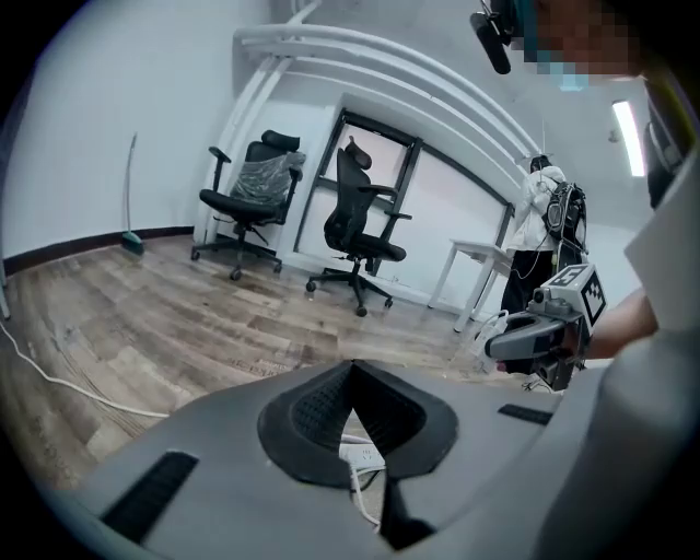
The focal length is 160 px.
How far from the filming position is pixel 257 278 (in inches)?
41.50

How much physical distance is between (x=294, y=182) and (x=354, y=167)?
533 millimetres

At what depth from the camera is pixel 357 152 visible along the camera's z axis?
123.3cm

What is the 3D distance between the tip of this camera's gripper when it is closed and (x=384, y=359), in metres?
0.671

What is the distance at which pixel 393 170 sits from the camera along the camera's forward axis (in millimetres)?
1698

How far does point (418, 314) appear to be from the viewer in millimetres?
1414

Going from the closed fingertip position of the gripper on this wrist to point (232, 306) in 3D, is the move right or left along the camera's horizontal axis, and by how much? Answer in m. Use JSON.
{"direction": "left", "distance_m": 0.560}

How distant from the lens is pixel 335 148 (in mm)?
1577

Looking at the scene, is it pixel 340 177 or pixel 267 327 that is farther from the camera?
pixel 340 177

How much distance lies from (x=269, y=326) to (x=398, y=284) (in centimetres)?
160.7

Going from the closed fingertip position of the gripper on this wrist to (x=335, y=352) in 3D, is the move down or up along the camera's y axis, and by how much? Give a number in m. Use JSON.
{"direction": "down", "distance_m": 0.246}

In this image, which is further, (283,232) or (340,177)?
(283,232)

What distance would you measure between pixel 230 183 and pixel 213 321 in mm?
1297

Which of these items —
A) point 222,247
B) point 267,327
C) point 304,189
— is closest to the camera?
point 267,327

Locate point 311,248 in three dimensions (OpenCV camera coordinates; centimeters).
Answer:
(-47.4, -36.7, 189.6)

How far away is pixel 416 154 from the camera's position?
1602 millimetres

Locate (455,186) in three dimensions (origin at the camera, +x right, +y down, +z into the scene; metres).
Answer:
(1.377, -1.238, 1.801)

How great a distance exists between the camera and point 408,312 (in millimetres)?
1388

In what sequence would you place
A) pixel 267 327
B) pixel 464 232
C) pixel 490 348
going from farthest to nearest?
pixel 464 232 → pixel 267 327 → pixel 490 348

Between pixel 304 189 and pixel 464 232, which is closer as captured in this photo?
pixel 304 189

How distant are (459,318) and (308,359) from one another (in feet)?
4.345

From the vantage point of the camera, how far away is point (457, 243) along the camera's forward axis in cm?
151.1

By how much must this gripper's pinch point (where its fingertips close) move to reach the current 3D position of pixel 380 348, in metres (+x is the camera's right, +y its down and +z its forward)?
(0.132, 0.283, 0.657)

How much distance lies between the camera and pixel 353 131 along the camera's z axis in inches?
60.14

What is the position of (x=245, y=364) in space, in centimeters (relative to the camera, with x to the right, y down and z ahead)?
(-33.2, 26.7, 43.3)

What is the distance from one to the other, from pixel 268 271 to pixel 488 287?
2417mm

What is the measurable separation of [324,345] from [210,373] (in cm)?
42.9
